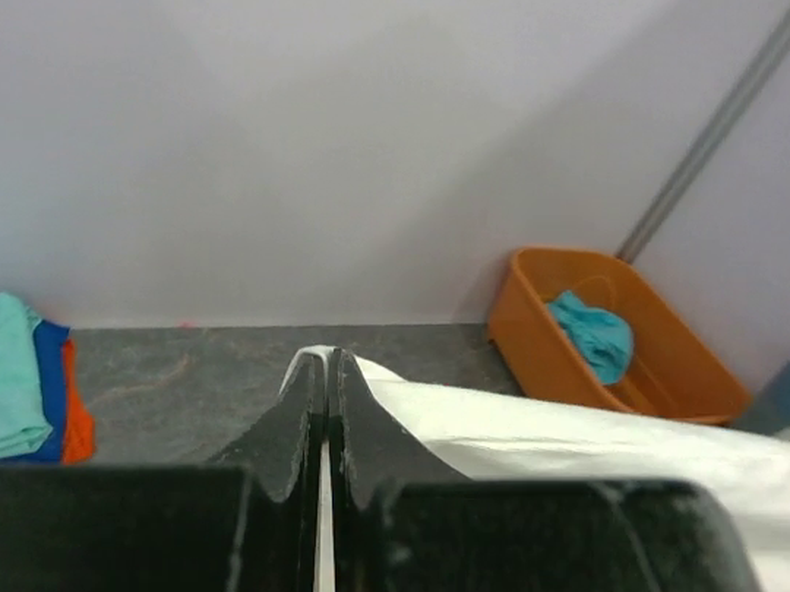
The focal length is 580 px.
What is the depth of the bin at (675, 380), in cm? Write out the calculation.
True size: about 34.4 cm
Edges: (490, 313), (705, 346)
Size in the image = sqrt((705 - 490)^2 + (346 - 313)^2) = 218 px
Distance from the camera = focal length * true size / size in the image = 580 * 34.4 / 218 = 91.5 cm
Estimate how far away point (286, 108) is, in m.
0.71
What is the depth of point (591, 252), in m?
1.05
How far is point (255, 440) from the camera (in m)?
0.09
